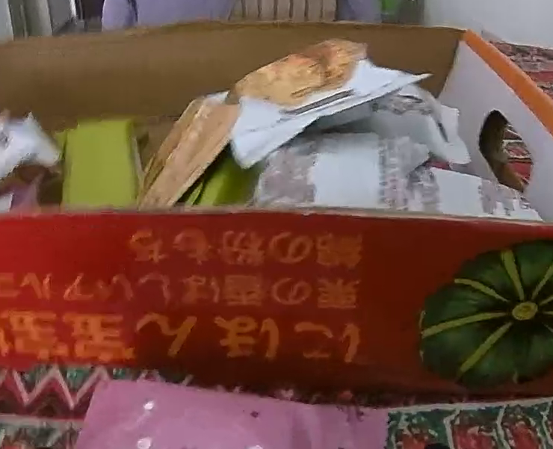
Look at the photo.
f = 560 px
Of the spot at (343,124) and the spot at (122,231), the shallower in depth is the spot at (122,231).
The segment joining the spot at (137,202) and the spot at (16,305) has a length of eighty-four millimetres.
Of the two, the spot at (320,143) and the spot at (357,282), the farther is the spot at (320,143).
